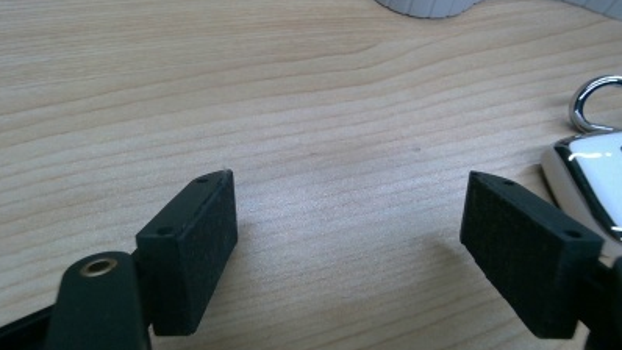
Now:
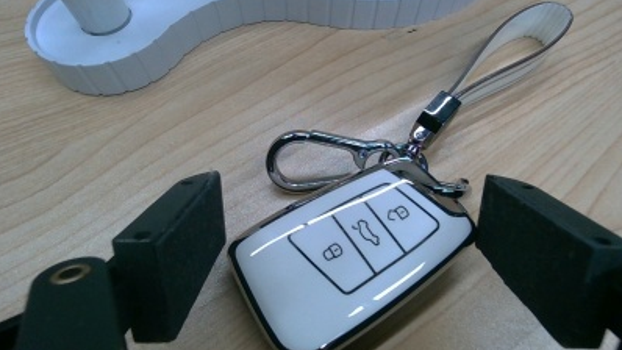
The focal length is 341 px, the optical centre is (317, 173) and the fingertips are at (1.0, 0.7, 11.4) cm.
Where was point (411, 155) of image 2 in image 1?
out of view
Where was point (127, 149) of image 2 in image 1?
[430, 58]
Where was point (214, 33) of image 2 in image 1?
out of view
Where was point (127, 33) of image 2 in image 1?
out of view
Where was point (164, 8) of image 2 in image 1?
out of view
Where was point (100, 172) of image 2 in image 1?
[410, 69]
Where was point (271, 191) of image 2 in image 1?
[554, 125]
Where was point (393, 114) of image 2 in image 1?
out of view
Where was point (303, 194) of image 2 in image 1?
[589, 132]
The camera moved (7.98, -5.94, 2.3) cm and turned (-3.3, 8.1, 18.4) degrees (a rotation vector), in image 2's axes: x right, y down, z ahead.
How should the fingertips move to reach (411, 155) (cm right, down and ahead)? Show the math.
In image 1: out of view, so can't triangulate
Estimated depth ≈ 11.9 cm
Right of the camera = (x - centre x) × depth / focal length = (411 - 317) × 11.9 / 341 = 3.3 cm
Down from the camera = (y - centre y) × depth / focal length = (155 - 173) × 11.9 / 341 = -0.6 cm
Offset = (right, down, depth) - fingertips = (3.3, -0.6, 11.9) - (1.0, 0.7, 11.4) = (2.3, -1.3, 0.5) cm
Between the fingers? maybe
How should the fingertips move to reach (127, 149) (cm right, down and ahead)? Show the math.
In image 1: (430, 58)
Lens distortion: small
Without the rotation = (430, 58) rotated by (3.3, -8.1, -18.4) degrees = (337, 17)
Parallax in x = 337 - 127 = 210 px
Pixels from centre = 337 - 317 = 20 px
Depth = (focal length × move right - pixels from centre × move ahead) / parallax = (341 × 7.98 - 20 × 2.3) / 210 = (2721.18 - 46) / 210 = 2675.18 / 210 = 12.7 cm
Right of the camera = (x - centre x) × depth / focal length = (127 - 317) × 12.7 / 341 = -7.1 cm
Down from the camera = (y - centre y) × depth / focal length = (149 - 173) × 12.7 / 341 = -0.9 cm
Offset = (right, down, depth) - fingertips = (-7.1, -0.9, 12.7) - (1.0, 0.7, 11.4) = (-8.1, -1.6, 1.3) cm
Between the fingers? no
